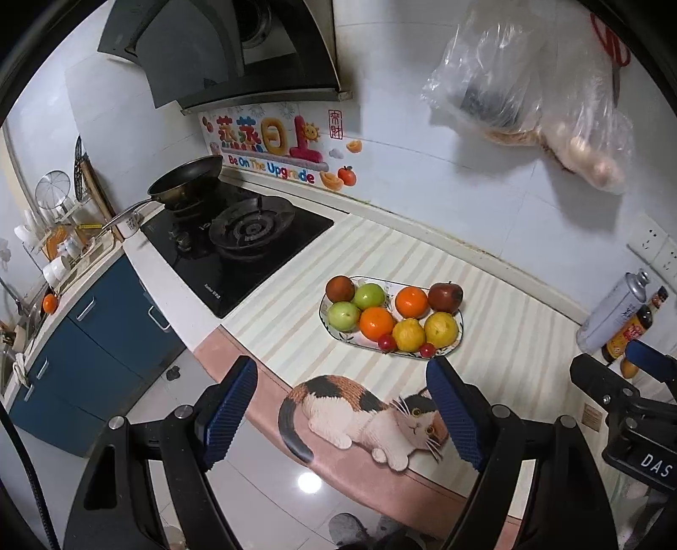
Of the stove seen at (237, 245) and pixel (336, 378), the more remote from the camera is the stove seen at (237, 245).
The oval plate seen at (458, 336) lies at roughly 44 cm from the camera.
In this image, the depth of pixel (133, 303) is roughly 92 cm.
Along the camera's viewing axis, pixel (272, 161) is 81 cm out.
